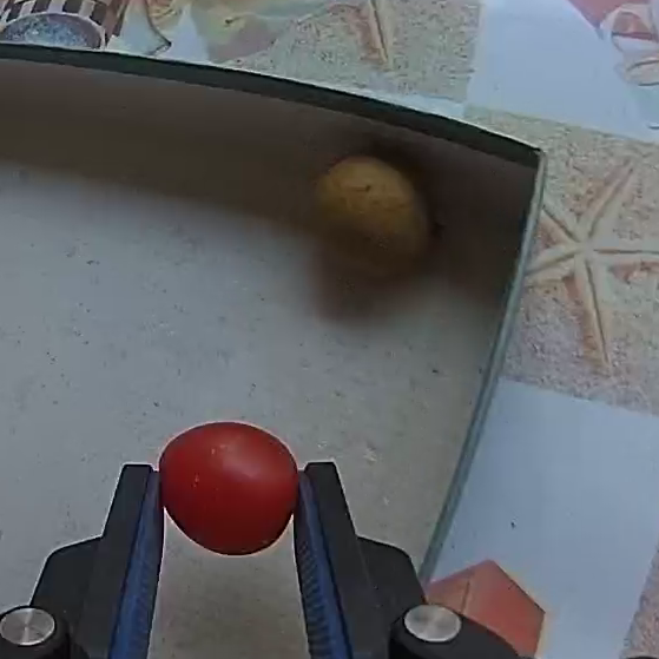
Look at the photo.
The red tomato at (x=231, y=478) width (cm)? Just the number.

2.1

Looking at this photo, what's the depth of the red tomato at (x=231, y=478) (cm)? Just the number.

10.9

